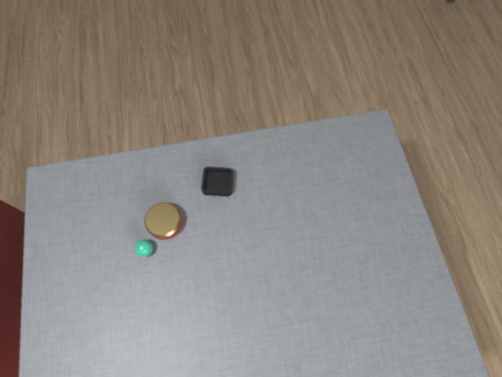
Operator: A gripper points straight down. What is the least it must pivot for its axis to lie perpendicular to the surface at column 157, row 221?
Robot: 0°
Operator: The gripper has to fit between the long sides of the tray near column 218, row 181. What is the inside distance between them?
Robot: 2.2 inches
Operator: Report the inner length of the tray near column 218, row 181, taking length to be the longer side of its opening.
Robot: 2.5 inches
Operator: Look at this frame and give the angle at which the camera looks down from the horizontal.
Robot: 69°
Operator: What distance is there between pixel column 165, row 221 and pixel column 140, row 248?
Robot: 3.2 inches
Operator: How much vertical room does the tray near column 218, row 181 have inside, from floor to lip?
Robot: 0.6 inches
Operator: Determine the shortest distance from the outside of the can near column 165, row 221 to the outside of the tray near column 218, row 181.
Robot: 2.9 inches
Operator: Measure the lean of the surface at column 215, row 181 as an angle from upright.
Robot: 90°
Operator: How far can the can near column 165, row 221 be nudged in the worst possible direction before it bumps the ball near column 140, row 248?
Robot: 0.6 inches
